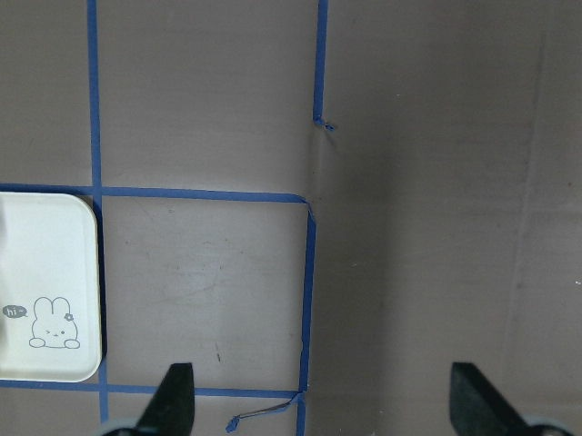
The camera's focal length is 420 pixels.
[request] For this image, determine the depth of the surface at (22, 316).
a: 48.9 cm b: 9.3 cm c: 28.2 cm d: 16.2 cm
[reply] a
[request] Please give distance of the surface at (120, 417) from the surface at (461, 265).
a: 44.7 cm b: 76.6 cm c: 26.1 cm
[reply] a
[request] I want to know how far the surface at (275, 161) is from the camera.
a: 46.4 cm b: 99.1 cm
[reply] a
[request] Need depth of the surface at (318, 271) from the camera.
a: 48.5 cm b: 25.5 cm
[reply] a
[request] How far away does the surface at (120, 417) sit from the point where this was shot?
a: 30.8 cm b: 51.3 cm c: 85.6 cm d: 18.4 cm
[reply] b
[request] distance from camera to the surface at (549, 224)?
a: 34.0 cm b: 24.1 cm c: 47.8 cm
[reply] c
